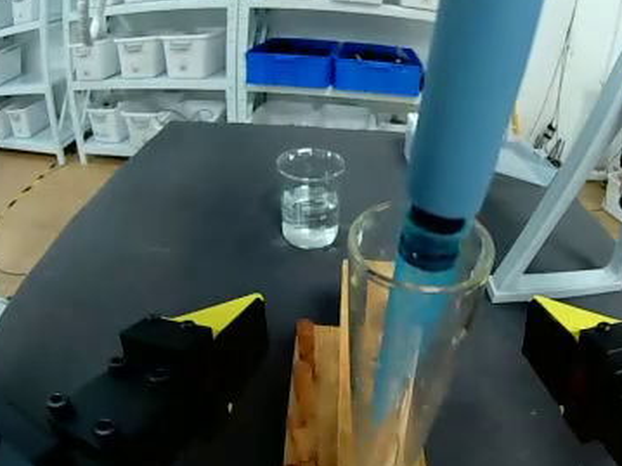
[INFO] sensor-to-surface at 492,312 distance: 28.9 centimetres
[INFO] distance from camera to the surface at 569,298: 28.8 centimetres
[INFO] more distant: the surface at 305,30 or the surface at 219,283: The surface at 305,30
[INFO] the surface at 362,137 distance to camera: 60.1 centimetres
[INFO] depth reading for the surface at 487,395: 22.6 centimetres
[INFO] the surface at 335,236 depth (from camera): 37.9 centimetres
